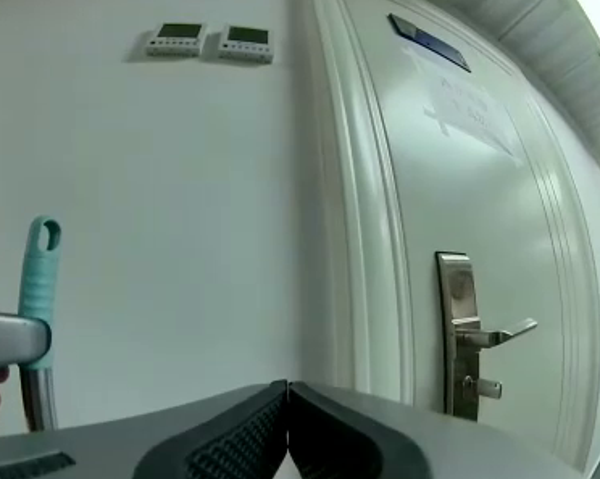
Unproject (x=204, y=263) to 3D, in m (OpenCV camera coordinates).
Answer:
(-0.098, 0.024, 0.237)

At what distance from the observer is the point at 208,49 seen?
324 mm

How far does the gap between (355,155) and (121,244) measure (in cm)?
30.9

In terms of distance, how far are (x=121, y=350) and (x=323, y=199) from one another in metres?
0.28

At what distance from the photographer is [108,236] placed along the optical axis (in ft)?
0.70

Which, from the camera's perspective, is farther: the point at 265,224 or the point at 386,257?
the point at 386,257

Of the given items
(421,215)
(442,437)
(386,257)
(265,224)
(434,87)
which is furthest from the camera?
(434,87)

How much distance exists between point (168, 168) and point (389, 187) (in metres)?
0.29

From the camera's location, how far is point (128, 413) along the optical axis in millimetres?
169

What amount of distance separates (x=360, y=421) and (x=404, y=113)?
49.2cm

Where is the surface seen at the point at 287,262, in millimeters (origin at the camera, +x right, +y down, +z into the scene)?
(-13, 25, 265)

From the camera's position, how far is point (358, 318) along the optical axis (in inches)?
9.43

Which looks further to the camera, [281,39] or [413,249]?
[281,39]

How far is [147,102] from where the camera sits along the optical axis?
10.54 inches

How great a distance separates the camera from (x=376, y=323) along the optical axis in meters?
0.28

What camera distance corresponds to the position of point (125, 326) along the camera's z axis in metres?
0.19

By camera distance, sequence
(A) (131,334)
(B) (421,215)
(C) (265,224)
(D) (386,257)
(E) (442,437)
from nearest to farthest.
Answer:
(E) (442,437) < (A) (131,334) < (C) (265,224) < (D) (386,257) < (B) (421,215)

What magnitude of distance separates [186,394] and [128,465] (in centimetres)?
20.1

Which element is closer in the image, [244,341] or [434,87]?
[244,341]

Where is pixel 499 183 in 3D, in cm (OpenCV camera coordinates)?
(45.4, -13.5, 47.1)

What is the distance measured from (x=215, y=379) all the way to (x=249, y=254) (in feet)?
0.44

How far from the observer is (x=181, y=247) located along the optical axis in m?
0.23

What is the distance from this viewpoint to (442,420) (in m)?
0.06
